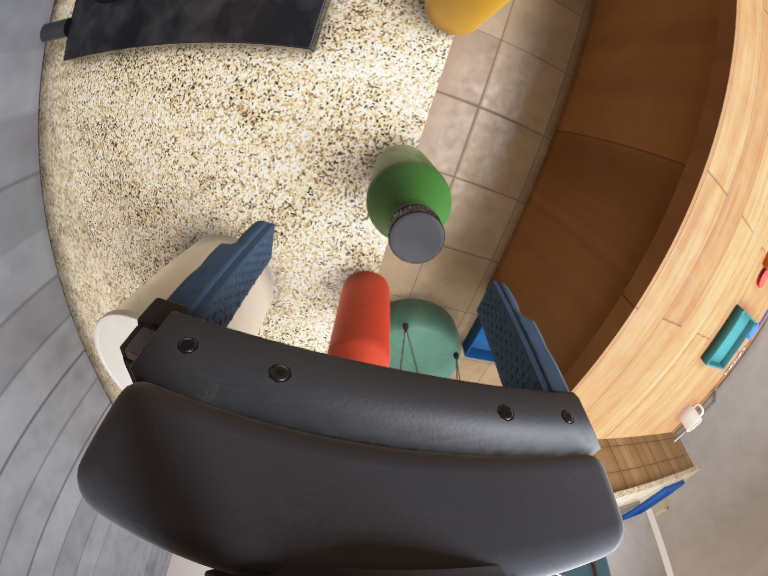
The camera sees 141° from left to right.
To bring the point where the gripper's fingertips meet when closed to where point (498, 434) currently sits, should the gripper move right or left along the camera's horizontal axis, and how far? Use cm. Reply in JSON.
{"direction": "right", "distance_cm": 2.5}

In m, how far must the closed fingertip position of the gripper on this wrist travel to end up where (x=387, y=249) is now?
1.276

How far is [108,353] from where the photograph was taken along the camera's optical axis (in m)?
0.251

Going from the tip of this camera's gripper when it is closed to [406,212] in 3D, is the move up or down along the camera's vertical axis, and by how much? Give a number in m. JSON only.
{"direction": "up", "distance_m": 0.033}

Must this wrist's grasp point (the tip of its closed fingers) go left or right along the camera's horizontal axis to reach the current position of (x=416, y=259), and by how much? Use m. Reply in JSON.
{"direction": "right", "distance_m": 0.020}

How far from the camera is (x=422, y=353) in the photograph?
57.48 inches

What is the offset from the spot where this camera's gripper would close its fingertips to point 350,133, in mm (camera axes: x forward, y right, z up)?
(190, -40, 177)

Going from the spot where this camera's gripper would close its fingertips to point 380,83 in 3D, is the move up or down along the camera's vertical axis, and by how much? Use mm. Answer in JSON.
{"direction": "up", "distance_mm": 229}

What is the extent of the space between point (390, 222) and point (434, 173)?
70mm

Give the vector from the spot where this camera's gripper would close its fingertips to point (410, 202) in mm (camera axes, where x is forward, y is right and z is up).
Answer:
(45, 18, 46)

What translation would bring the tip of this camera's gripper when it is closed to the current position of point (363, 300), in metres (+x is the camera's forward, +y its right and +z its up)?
(0.220, -0.024, -0.025)

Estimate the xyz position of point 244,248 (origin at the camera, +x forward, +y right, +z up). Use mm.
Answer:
(115, -55, 16)

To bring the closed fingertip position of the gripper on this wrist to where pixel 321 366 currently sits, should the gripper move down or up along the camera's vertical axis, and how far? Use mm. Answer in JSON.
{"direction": "down", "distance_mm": 26}

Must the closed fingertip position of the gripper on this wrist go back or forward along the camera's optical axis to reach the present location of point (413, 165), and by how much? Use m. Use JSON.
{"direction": "forward", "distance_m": 0.068}

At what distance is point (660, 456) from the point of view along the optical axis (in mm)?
1657

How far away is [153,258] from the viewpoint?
432 mm

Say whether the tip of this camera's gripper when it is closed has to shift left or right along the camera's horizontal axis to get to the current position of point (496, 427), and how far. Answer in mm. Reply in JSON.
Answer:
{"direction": "right", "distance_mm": 25}

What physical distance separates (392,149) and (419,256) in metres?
0.183

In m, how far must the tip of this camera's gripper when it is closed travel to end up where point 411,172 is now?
0.100

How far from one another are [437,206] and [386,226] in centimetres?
3.9
